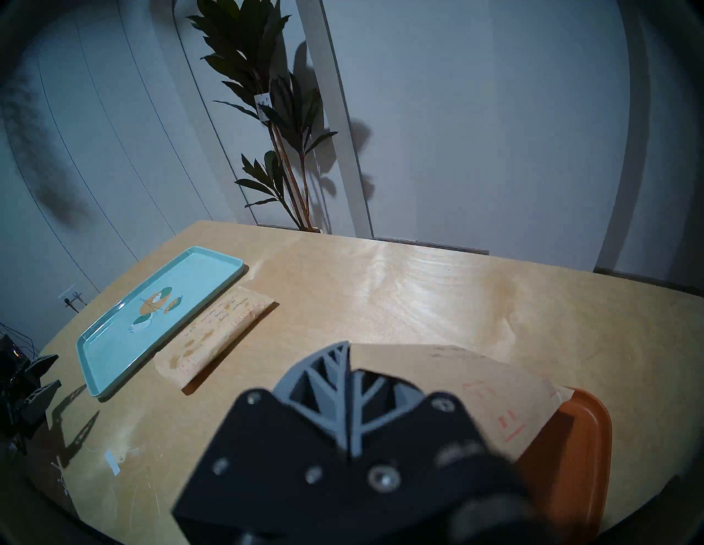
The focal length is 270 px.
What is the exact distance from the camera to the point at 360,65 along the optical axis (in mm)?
1244

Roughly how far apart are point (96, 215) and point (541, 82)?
9.435ft

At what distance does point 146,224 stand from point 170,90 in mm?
1130

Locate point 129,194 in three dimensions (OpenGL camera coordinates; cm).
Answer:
(-181.5, 64.2, -197.2)

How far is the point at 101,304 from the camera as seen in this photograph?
568 millimetres

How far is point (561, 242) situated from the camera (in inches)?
44.84

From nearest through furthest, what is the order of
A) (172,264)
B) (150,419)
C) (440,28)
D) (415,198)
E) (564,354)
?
(564,354) → (150,419) → (172,264) → (440,28) → (415,198)

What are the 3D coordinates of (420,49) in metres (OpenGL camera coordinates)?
(0.324, 1.000, -1.065)

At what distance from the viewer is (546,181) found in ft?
3.357

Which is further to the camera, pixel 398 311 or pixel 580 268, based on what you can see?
pixel 580 268

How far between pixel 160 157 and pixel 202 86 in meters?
0.730

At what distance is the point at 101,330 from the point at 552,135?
1.513 m

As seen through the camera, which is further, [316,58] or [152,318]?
[316,58]

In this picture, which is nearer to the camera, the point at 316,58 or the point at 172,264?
the point at 172,264

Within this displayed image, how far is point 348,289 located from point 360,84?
4.456 ft

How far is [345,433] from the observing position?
6.7 centimetres

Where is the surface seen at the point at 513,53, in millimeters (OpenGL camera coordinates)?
(594, 788, -789)

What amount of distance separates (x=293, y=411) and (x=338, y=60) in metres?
1.664

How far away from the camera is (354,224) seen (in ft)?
5.665

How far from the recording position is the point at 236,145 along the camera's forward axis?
6.754ft

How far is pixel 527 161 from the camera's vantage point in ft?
3.351

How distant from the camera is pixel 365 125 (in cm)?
144.7

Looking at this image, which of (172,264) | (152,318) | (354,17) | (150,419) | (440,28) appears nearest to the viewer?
(150,419)
